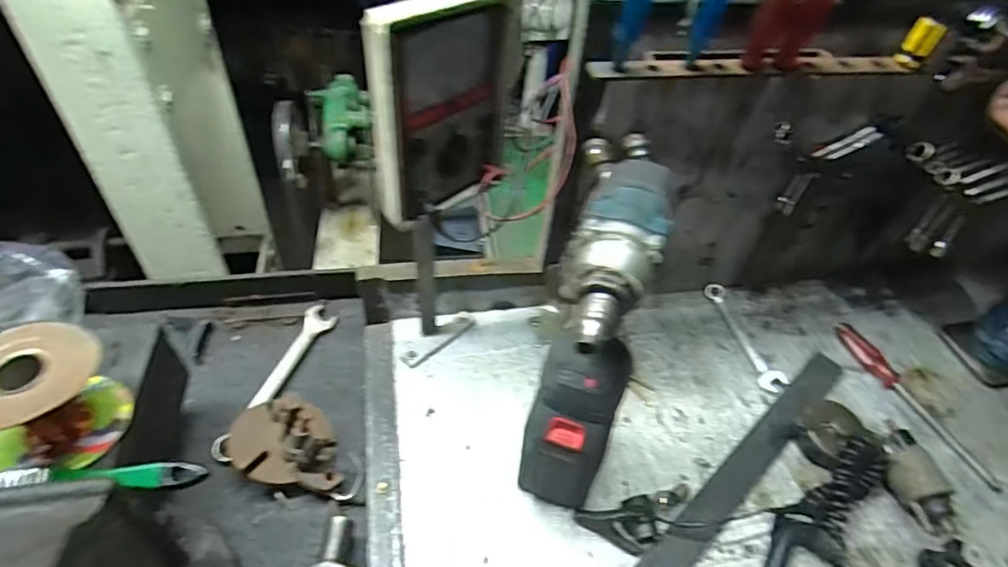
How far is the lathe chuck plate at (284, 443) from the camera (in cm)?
58.4
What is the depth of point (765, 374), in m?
0.719
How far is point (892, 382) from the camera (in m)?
0.656
